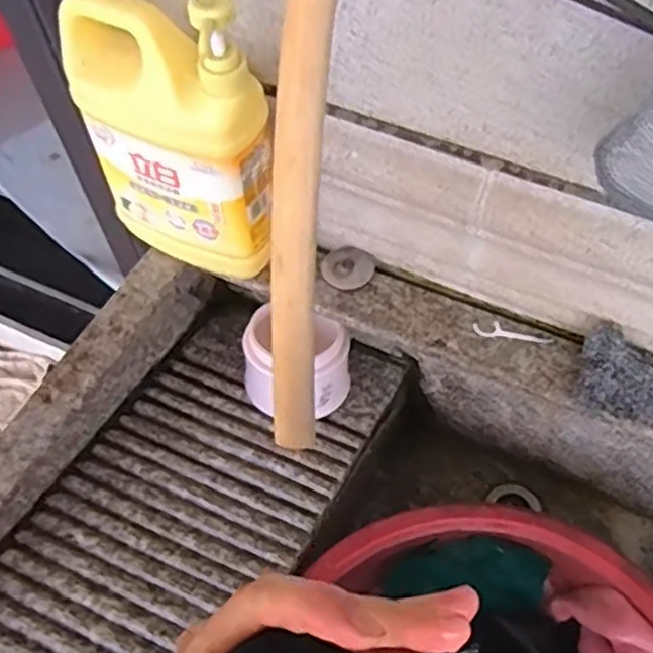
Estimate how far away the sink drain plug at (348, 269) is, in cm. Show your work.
Endpoints: (319, 267), (377, 267)
True size ≈ 5.2 cm
Size in the image = 377 - 319 = 58 px
Focal length ≈ 740 px
Distance = focal length · true size / size in the image = 740 · 5.2 / 58 = 66.3 cm
